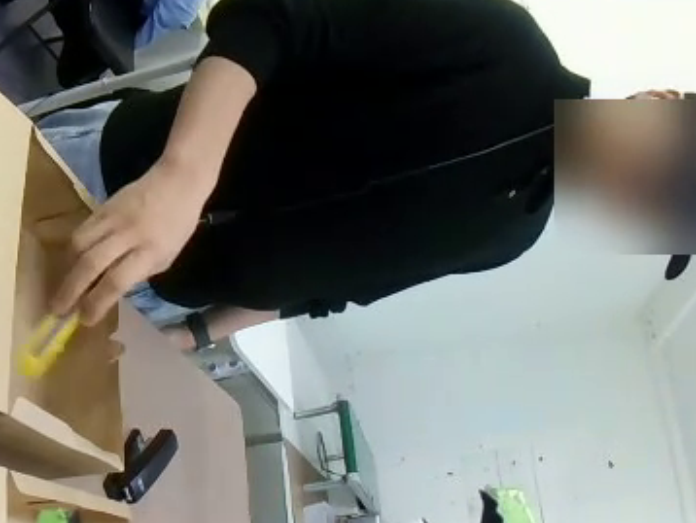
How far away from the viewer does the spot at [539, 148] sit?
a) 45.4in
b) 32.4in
b

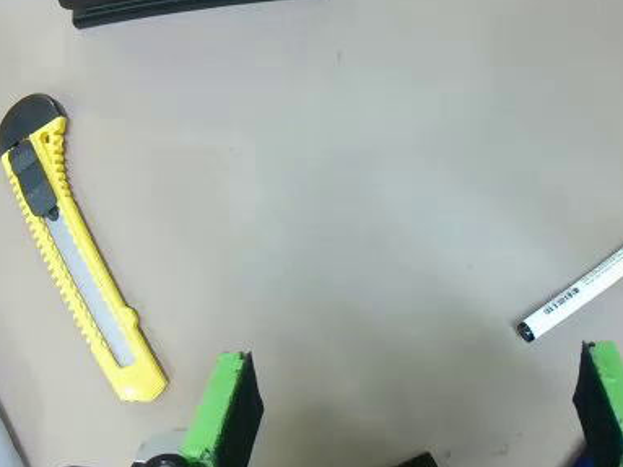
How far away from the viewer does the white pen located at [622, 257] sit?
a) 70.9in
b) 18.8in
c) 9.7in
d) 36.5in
c

